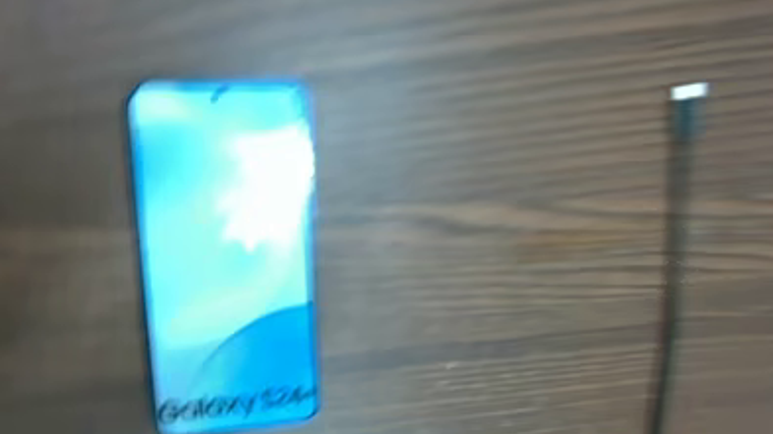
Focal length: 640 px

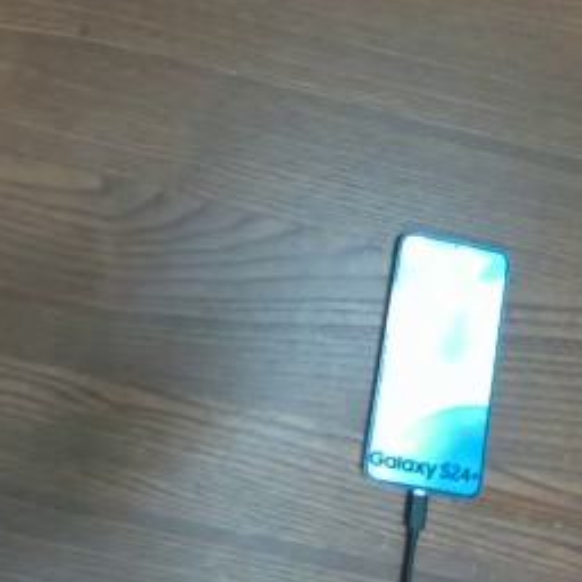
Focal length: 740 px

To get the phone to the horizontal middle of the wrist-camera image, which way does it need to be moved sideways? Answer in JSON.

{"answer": "left"}

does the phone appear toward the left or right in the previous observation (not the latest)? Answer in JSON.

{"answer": "left"}

